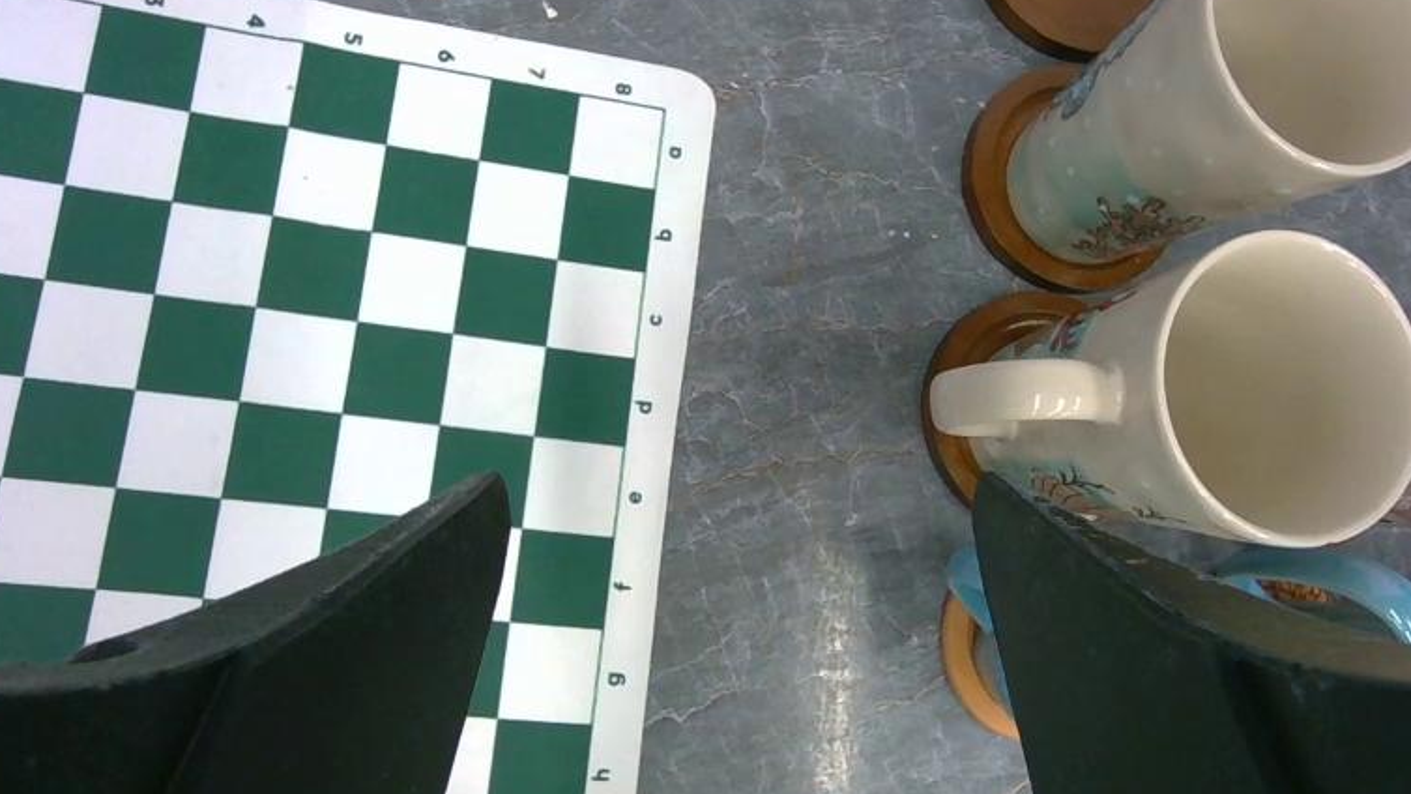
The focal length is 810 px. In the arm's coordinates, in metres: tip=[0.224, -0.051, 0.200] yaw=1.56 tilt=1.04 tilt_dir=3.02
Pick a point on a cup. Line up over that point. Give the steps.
Cup: pixel (1207, 409)
Where the gripper would land: (660, 505)
Gap right in the picture: about 0.197 m
Gap up in the picture: about 0.034 m
Picture right, in the arm's axes = (cos(yaw), sin(yaw)) = (cos(1.56), sin(1.56)) = (0.011, 1.000)
Picture up, in the arm's axes = (-sin(yaw), cos(yaw)) = (-1.000, 0.011)
Move = gap right * picture right + gap up * picture up = 0.197 * (0.011, 1.000) + 0.034 * (-1.000, 0.011) = (-0.032, 0.197) m
Target = tip + move = (0.224, -0.051) + (-0.032, 0.197) = (0.192, 0.146) m
Length of the move = sqrt((-0.032)^2 + 0.197^2) = 0.200 m
Lined up to begin with (within 0.02 m)? 0.200 >= 0.02, so no
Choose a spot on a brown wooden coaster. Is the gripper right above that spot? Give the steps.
Brown wooden coaster: pixel (977, 695)
Where the gripper would land: (660, 505)
Gap right in the picture: about 0.136 m
Gap up in the picture: about -0.082 m
Picture right, in the arm's axes = (cos(yaw), sin(yaw)) = (cos(1.56), sin(1.56)) = (0.011, 1.000)
Picture up, in the arm's axes = (-sin(yaw), cos(yaw)) = (-1.000, 0.011)
Move = gap right * picture right + gap up * picture up = 0.136 * (0.011, 1.000) + (-0.082) * (-1.000, 0.011) = (0.083, 0.135) m
Target = tip + move = (0.224, -0.051) + (0.083, 0.135) = (0.307, 0.084) m
Length of the move = sqrt(0.083^2 + 0.135^2) = 0.158 m
Lined up (within 0.02 m)? 0.158 >= 0.02, so no
